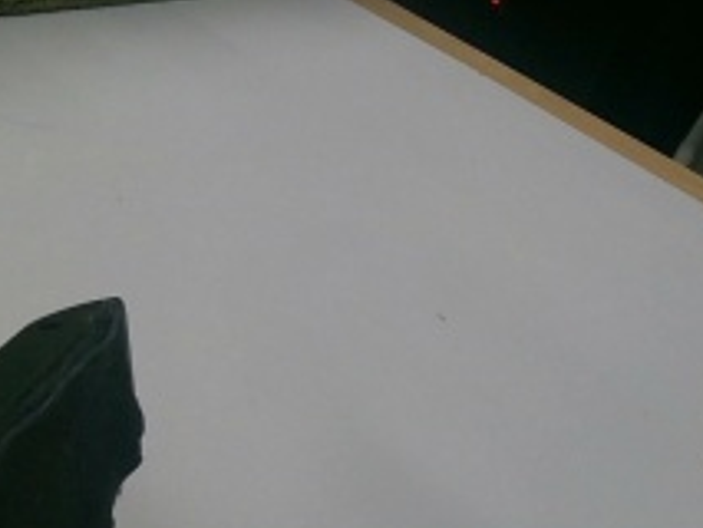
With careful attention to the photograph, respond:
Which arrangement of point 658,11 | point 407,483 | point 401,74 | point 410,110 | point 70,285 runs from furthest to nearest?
point 658,11
point 401,74
point 410,110
point 70,285
point 407,483

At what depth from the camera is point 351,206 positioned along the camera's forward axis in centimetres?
29.2

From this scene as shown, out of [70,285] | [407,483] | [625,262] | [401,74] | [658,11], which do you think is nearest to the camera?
[407,483]

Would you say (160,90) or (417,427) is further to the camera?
(160,90)

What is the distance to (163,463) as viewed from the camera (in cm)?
17.6

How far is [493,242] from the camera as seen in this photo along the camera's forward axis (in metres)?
0.30

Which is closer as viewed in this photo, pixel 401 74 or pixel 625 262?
pixel 625 262

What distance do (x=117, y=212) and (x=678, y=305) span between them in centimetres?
23.2

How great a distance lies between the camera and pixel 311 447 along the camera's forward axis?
0.631ft

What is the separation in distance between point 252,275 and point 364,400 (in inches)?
2.38

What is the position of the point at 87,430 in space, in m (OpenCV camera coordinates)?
(-0.029, 0.018, 0.078)

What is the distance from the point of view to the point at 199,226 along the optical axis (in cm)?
25.5

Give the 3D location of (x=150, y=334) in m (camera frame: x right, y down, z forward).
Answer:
(-0.058, 0.021, 0.207)

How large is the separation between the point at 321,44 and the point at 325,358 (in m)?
0.26

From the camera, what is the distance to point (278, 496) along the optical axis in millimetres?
177

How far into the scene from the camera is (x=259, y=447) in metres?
0.19

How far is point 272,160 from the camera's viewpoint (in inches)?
11.95

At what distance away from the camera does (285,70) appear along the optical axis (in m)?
0.38

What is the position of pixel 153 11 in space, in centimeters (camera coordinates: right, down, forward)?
(-10.6, -13.5, 38.9)

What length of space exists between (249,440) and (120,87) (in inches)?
7.57

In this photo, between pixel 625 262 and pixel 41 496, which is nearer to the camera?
pixel 41 496

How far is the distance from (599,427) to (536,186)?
155 millimetres

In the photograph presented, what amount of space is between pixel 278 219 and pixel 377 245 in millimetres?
39
